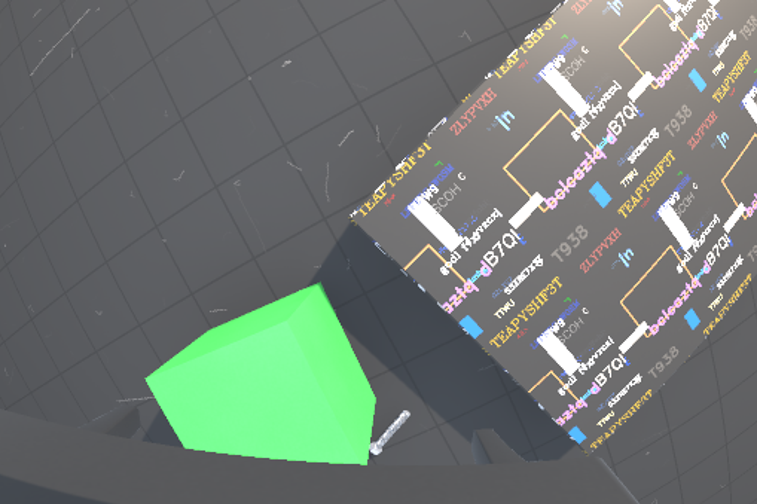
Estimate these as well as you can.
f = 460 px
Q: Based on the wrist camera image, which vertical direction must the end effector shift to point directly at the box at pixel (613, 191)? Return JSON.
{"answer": "up"}
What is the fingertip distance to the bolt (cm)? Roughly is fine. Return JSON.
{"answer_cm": 6}
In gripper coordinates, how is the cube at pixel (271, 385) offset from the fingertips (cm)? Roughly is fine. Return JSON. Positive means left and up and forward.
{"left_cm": 1, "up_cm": 1, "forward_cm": 1}
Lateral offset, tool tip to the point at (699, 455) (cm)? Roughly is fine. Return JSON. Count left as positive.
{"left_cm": -17}
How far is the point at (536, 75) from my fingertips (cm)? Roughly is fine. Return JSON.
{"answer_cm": 11}
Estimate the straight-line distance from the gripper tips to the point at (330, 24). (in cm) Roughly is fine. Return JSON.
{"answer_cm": 13}
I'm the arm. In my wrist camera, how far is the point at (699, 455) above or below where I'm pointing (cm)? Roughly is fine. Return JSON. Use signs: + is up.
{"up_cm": -5}
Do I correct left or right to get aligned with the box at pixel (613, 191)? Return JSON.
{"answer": "right"}
